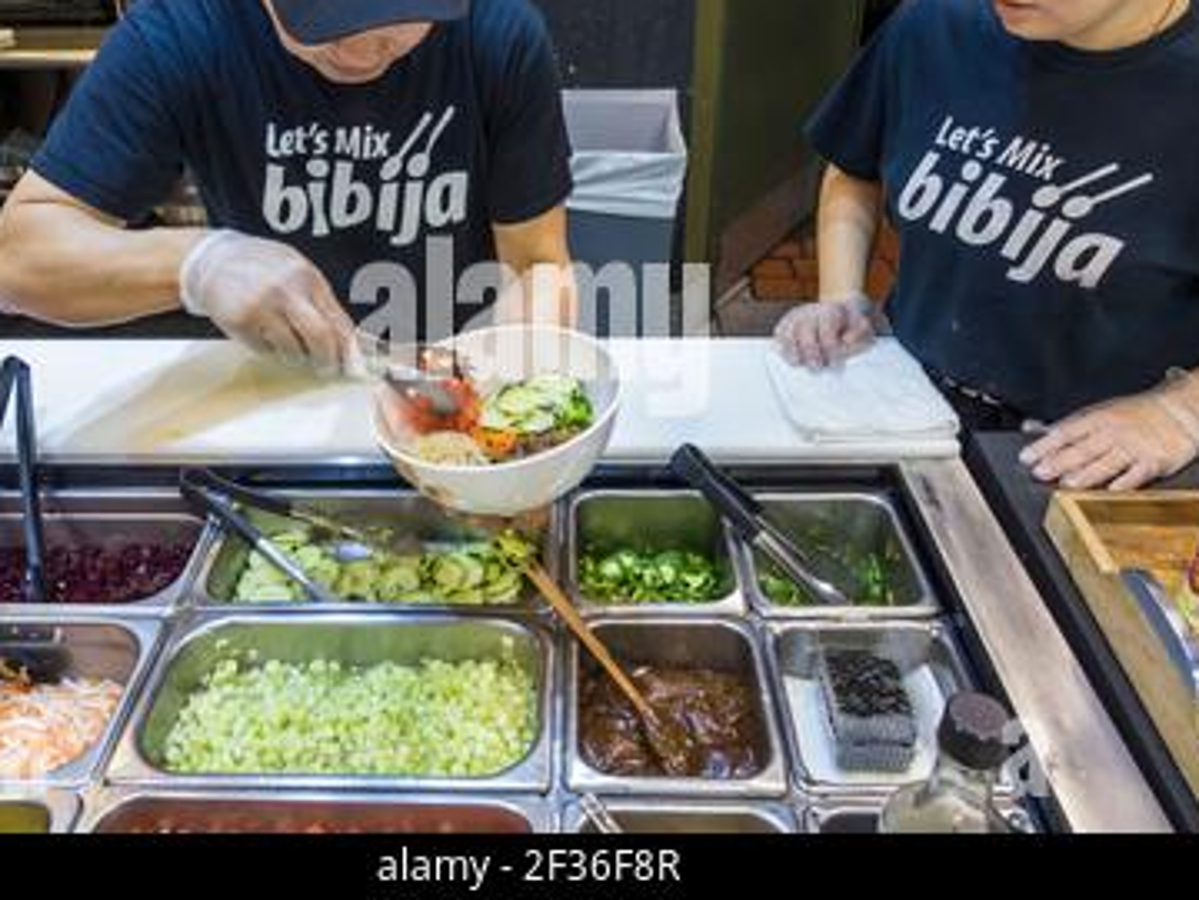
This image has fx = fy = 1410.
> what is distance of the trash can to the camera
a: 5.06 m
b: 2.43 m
b: 2.43 m
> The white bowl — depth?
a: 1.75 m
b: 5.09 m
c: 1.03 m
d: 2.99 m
c: 1.03 m
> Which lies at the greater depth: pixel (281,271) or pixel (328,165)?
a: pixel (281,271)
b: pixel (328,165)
b: pixel (328,165)
